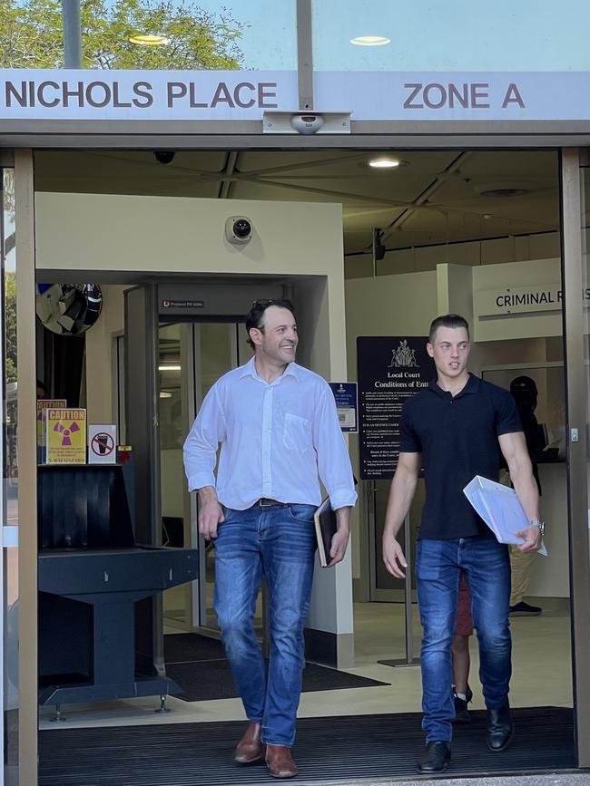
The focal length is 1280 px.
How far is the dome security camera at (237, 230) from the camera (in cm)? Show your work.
Endpoints: (239, 216), (239, 244)
Actual size ≈ 16.4 cm
Apparent size = 244 - 216 = 28 px
Depth = focal length * actual size / apparent size = 1280 * 16.4 / 28 = 749.7 cm
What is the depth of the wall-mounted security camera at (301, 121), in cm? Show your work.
Endpoints: (262, 123), (350, 123)
Actual size ≈ 30.0 cm
Apparent size = 350 - 262 = 88 px
Depth = focal length * actual size / apparent size = 1280 * 30.0 / 88 = 436.4 cm
